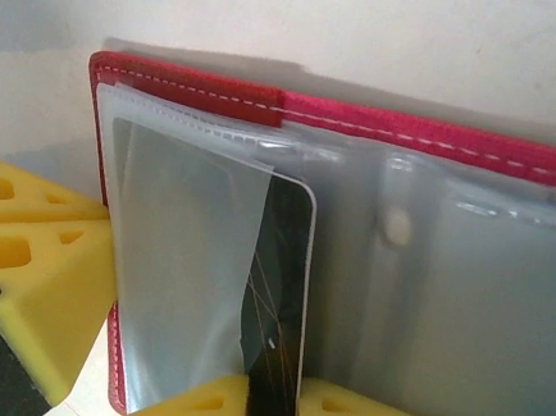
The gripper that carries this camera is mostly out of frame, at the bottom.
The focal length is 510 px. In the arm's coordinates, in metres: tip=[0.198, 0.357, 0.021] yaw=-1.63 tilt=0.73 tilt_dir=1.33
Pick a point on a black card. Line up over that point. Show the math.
Black card: pixel (287, 297)
Where the gripper would land: (273, 400)
Error right in the picture ≈ 0.007 m
Error up in the picture ≈ 0.025 m
Picture right, in the arm's axes = (cos(yaw), sin(yaw)) = (cos(-1.63), sin(-1.63)) = (-0.059, -0.998)
Picture up, in the arm's axes = (-sin(yaw), cos(yaw)) = (0.998, -0.059)
Move = error right × picture right + error up × picture up = 0.007 × (-0.059, -0.998) + 0.025 × (0.998, -0.059) = (0.025, -0.008) m
Goal = tip + move = (0.198, 0.357) + (0.025, -0.008) = (0.223, 0.349) m
Distance to move = √(0.025² + (-0.008)²) = 0.026 m
Lined up before the move (within 0.02 m)? 0.026 ≥ 0.02, so no
